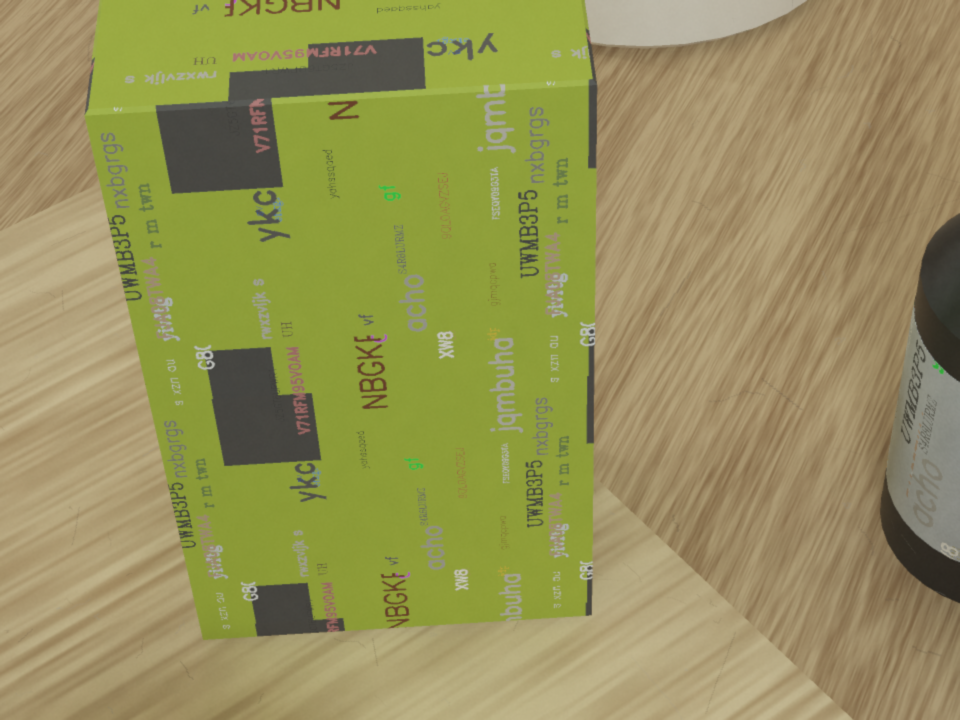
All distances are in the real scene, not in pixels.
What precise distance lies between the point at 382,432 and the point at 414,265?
0.050m

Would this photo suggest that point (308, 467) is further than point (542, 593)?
No

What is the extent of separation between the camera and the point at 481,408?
0.434 meters

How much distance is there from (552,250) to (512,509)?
0.081m

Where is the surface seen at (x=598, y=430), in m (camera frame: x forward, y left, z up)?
(0.533, -0.031, -0.019)

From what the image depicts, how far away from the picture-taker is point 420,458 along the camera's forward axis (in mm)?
445

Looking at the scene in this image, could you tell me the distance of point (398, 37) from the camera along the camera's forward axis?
38.2cm

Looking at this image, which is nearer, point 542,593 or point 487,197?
point 487,197

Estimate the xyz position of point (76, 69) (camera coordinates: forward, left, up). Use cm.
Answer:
(64.7, 13.0, 9.3)

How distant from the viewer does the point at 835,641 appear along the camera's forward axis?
483 millimetres

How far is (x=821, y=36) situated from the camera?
64.6 centimetres

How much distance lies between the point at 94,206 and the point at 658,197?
168 millimetres

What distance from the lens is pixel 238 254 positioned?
0.398 metres

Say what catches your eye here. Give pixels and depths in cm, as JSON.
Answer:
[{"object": "box", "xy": [361, 299], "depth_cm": 40.8}]

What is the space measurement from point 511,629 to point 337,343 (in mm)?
106

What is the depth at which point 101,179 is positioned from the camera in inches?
15.03

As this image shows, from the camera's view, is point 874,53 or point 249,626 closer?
point 249,626

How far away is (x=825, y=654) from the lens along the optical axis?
0.481 m
